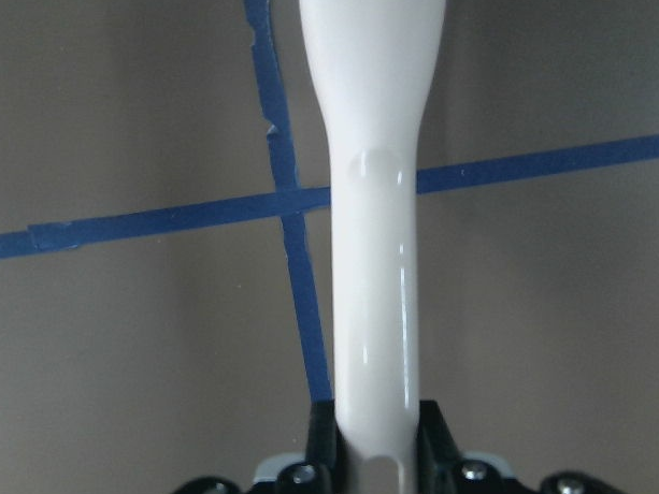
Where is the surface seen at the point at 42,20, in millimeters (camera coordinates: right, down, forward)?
(-101, -79, 176)

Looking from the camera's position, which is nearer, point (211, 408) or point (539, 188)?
point (539, 188)

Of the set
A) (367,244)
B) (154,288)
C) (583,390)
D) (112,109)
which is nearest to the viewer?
(367,244)

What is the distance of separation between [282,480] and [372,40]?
0.111m

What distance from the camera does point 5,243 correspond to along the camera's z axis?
7.79 inches

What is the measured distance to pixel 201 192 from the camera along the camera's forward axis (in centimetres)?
19.7

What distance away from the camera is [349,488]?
137 mm

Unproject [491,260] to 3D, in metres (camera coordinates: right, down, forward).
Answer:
(0.070, 0.006, 0.213)

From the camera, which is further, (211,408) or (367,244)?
(211,408)

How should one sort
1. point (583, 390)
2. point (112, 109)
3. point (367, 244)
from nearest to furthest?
point (367, 244)
point (112, 109)
point (583, 390)

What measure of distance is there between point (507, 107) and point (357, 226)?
9.9 centimetres

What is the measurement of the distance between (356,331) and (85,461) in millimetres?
168

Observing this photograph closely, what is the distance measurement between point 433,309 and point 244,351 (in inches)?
3.35

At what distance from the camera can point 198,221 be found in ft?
0.657

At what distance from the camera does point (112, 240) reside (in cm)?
20.0

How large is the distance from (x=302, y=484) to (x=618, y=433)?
8.20 inches

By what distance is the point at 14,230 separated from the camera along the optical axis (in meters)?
0.197

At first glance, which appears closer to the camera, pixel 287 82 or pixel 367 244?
pixel 367 244

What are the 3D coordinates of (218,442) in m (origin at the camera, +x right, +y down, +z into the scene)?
(-0.051, 0.091, 0.231)

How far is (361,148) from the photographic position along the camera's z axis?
136 mm

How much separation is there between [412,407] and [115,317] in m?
0.134

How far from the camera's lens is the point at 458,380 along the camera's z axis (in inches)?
9.05

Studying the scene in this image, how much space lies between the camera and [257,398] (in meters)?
0.226
